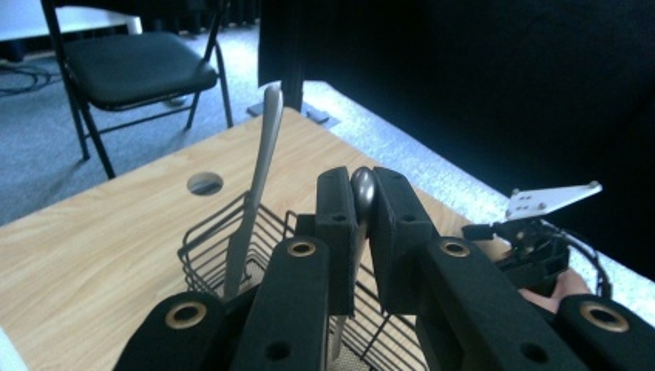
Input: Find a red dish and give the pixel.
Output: Red dish not visible.
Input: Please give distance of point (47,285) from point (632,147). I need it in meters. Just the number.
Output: 1.330
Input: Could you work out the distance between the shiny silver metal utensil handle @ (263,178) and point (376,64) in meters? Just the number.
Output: 1.286
